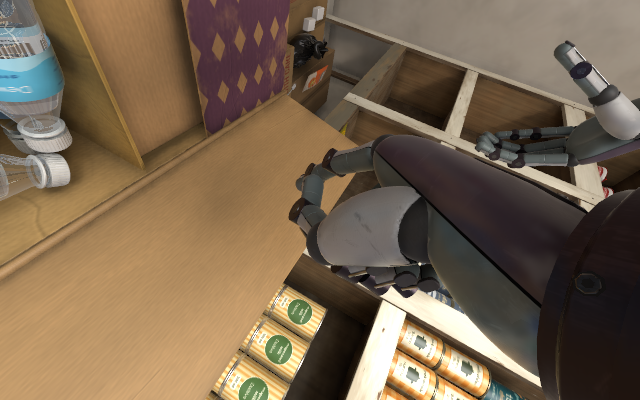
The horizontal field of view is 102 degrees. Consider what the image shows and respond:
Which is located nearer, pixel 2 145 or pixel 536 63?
pixel 2 145

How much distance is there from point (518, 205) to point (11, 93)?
0.302 meters

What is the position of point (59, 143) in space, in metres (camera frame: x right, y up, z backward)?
(-0.238, 0.052, -0.237)

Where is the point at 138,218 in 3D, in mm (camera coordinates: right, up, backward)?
(-180, -18, -257)

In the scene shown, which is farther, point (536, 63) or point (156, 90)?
point (536, 63)

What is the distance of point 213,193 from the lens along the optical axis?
0.991ft

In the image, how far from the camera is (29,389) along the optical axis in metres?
0.174

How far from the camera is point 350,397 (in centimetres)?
39.9

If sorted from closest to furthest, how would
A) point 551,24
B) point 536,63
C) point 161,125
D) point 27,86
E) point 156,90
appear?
point 27,86 < point 156,90 < point 161,125 < point 551,24 < point 536,63

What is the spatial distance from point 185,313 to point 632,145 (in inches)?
19.67

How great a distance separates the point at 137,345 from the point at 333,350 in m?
0.559

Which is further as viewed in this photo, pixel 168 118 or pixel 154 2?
pixel 168 118

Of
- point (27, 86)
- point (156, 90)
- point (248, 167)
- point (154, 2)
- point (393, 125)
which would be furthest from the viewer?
point (393, 125)

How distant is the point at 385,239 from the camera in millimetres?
85

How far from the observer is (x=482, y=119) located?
126.5cm

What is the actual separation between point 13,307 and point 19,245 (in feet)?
0.170

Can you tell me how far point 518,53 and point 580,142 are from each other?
3.591ft

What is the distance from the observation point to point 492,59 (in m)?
1.168

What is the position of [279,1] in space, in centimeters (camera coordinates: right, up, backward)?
(-5.3, 26.2, -34.2)

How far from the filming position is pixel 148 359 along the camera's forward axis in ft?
0.670

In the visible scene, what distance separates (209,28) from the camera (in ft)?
0.873

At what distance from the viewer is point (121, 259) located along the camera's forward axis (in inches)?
9.19

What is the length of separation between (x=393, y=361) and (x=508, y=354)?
47.5 cm
